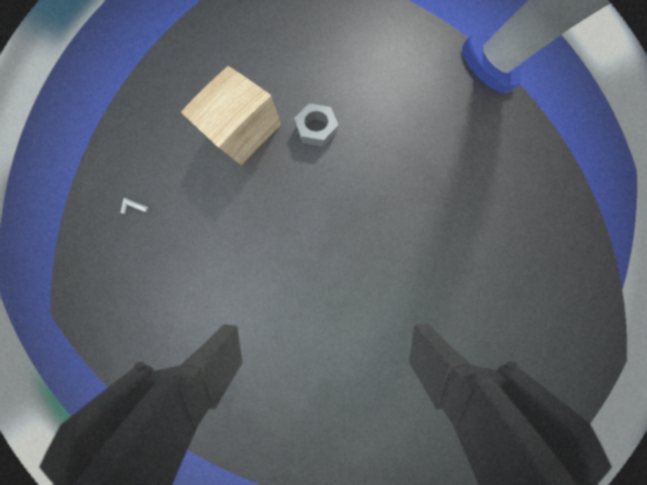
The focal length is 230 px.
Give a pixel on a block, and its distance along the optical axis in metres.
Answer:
(234,114), 0.139 metres

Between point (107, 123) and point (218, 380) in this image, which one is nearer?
point (218, 380)

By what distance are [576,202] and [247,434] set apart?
1.912 feet

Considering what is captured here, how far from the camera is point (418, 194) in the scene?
19.8 centimetres

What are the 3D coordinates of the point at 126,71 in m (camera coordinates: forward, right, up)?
(1.008, -1.576, 1.374)

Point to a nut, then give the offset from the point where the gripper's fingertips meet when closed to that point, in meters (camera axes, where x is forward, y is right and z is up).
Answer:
[320,115], offset (0.075, -0.003, 0.163)

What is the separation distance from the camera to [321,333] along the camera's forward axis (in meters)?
0.20

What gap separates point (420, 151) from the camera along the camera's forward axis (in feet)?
0.64

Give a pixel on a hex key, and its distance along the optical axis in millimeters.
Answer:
(133, 205), 186 millimeters

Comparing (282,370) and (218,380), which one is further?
(282,370)

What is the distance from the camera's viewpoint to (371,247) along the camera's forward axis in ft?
0.66

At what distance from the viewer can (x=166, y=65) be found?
0.587 feet

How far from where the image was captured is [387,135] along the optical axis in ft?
0.63

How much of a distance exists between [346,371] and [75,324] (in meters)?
0.41

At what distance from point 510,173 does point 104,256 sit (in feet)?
1.60

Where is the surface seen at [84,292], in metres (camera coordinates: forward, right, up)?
(0.195, -0.333, -0.070)

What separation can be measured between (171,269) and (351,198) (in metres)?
0.19

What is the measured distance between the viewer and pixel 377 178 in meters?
0.20

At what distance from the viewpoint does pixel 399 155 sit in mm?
195
